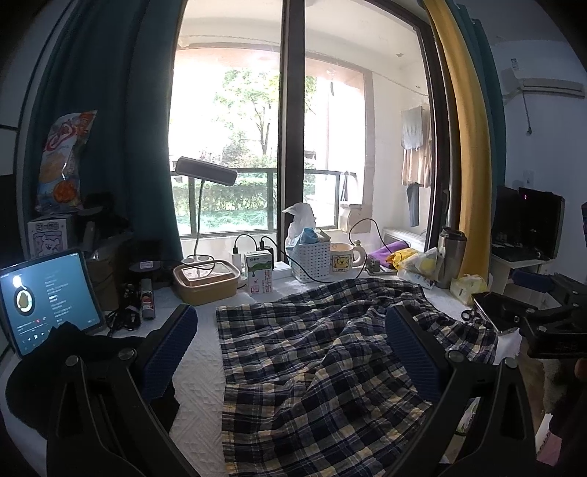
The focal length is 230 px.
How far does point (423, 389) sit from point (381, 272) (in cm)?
65.5

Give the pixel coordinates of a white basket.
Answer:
(312, 261)

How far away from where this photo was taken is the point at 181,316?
95 millimetres

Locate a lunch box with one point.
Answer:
(207, 283)

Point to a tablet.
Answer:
[48,301]

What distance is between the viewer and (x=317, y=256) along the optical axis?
2.072ft

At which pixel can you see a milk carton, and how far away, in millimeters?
(259, 273), 561 millimeters

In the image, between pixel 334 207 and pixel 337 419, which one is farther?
pixel 334 207

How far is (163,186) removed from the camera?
482 millimetres

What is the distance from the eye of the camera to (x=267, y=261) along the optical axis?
1.843 ft

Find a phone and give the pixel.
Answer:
(495, 312)

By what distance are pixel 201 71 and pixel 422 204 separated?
2281 millimetres

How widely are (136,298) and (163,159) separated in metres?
0.334

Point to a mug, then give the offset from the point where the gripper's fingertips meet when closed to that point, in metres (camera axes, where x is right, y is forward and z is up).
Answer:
[345,259], offset (0.169, 0.543, -0.018)

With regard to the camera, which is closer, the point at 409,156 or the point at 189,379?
the point at 189,379

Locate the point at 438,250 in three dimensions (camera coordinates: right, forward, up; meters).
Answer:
(0.421, 0.540, -0.025)

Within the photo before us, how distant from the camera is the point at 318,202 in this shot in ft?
8.174

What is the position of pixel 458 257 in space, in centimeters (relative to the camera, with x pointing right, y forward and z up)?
(47.5, 50.6, -4.4)

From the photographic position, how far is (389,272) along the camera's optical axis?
67.2cm

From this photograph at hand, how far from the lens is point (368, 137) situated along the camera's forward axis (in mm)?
2187

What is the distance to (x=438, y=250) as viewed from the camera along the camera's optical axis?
1.786 feet

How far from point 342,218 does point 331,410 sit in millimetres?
2365
